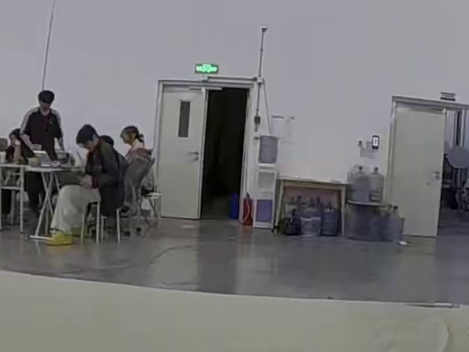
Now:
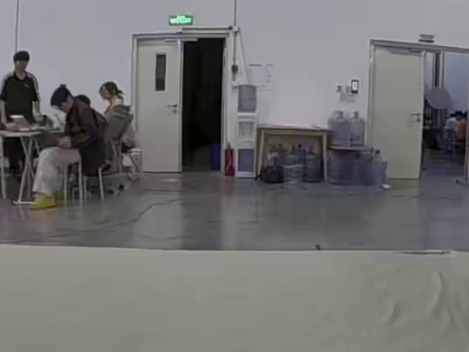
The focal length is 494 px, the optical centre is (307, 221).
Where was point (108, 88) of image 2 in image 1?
[130, 132]
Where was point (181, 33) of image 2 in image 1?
[206, 81]
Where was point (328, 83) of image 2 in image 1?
[349, 138]
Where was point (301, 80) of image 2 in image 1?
[321, 134]
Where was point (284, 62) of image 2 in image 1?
[306, 115]
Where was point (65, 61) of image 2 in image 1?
[89, 101]
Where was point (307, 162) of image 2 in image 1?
[325, 216]
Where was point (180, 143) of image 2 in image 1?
[199, 190]
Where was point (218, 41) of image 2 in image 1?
[242, 91]
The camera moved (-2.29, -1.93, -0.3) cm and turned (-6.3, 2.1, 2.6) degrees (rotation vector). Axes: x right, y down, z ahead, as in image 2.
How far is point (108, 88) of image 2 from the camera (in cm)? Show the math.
Match in image 1: (130, 132)
Lens distortion: too large to triangulate
Depth by eye ≈ 572.5 cm
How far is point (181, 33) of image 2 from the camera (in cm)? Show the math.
Match in image 1: (206, 81)
Lens distortion: too large to triangulate
Depth by eye ≈ 676.0 cm
